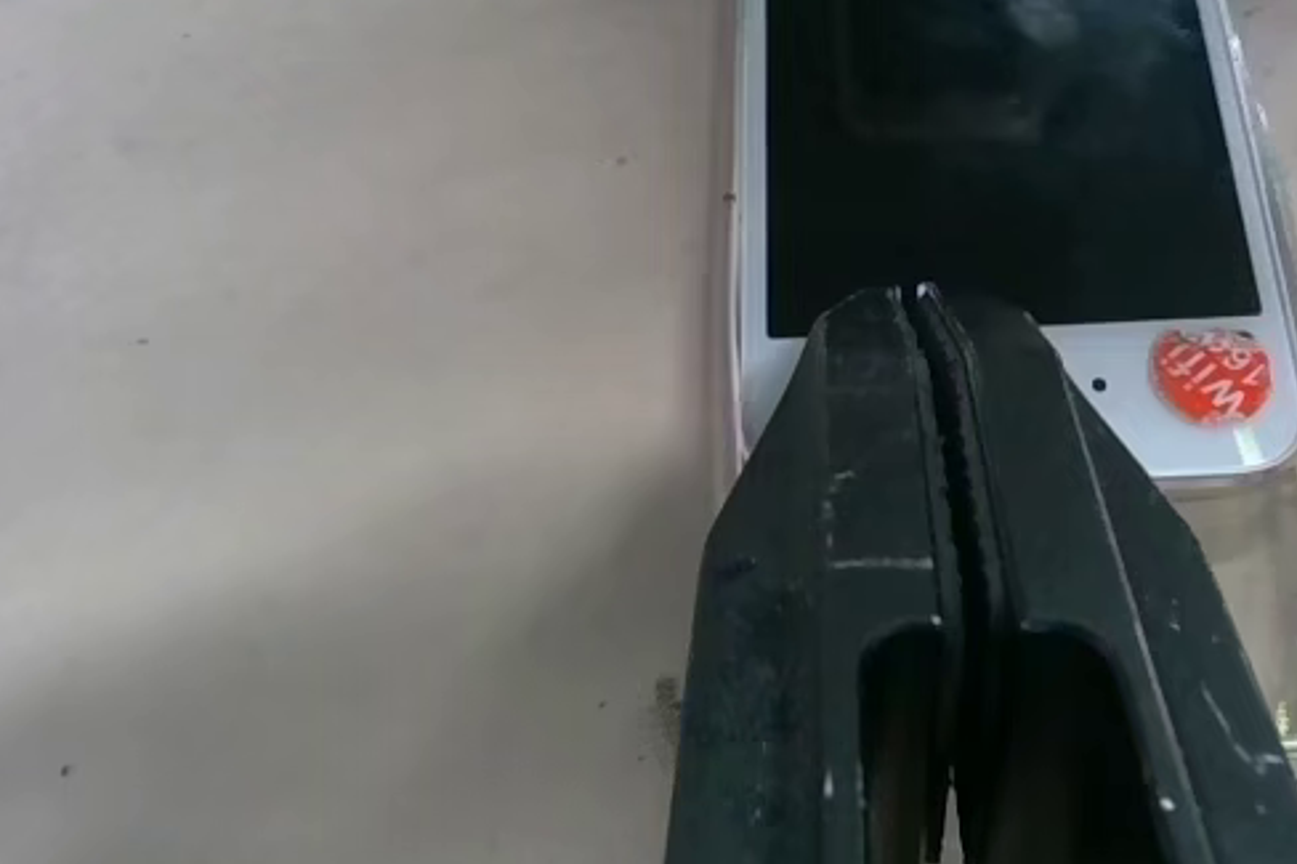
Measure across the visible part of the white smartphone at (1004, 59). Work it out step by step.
Real span: about 5.5 cm
Endpoints: (740, 59), (1239, 59)
Span in the image = 1239 - 740 = 499 px
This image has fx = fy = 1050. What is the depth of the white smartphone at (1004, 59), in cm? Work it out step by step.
Distance = focal length * real span / span in the image = 1050 * 5.5 / 499 = 11.6 cm
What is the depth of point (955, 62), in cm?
11.7
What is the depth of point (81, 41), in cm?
13.9
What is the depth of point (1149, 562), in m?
0.06
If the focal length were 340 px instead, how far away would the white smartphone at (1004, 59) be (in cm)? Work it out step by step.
Distance = focal length * real span / span in the image = 340 * 5.5 / 499 = 3.7 cm
